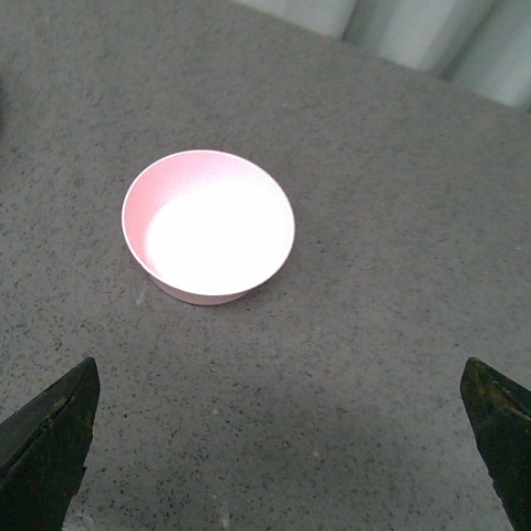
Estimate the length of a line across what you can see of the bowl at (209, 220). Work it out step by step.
Physical size ≈ 11.6 cm
Edges: (150, 272), (266, 172)
Size in pixels = √((266 − 150)² + (272 − 172)²) = 153 px
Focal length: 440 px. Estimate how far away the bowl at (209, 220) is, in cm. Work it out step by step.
Depth = focal length × physical size / size in pixels = 440 × 11.6 / 153 = 33.4 cm
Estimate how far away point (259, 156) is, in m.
0.407
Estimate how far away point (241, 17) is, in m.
0.506
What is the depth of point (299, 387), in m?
0.311
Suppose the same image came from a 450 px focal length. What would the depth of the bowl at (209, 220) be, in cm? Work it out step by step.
Depth = focal length × physical size / size in pixels = 450 × 11.6 / 153 = 34.1 cm
